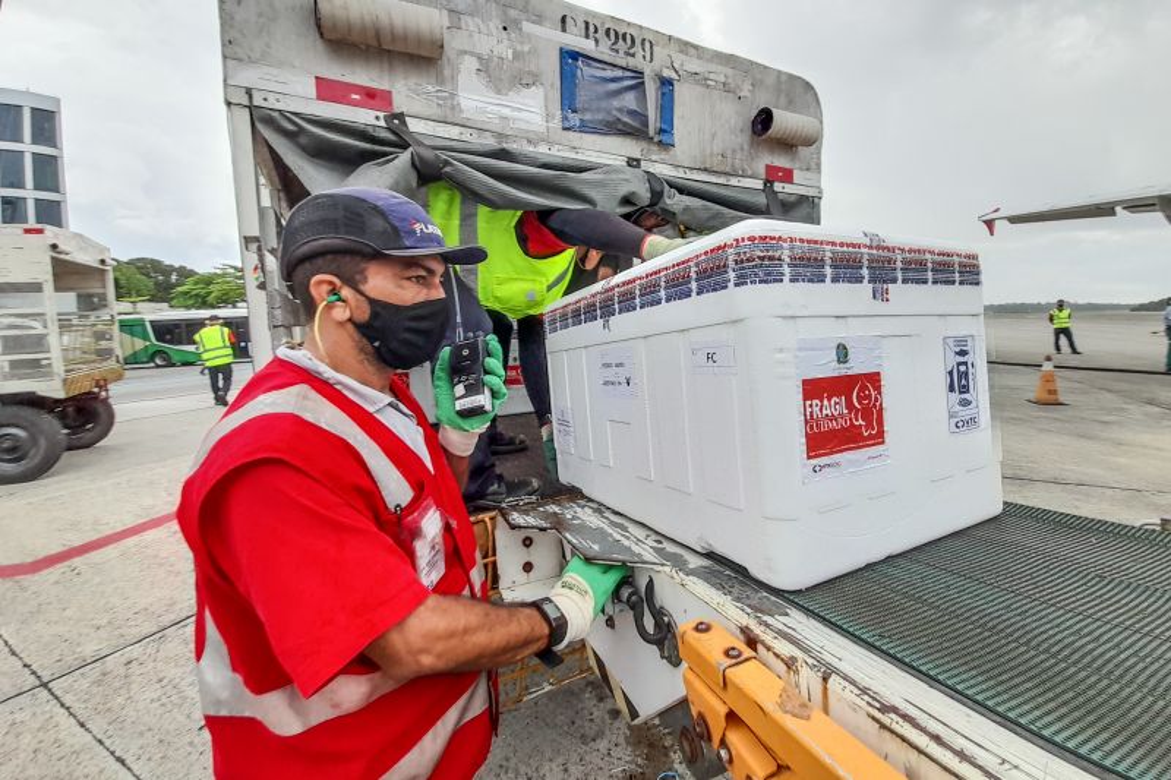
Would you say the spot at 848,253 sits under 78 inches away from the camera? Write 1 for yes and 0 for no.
1
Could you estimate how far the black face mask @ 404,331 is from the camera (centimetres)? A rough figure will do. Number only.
89
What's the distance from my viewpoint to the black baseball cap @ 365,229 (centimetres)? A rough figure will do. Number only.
85
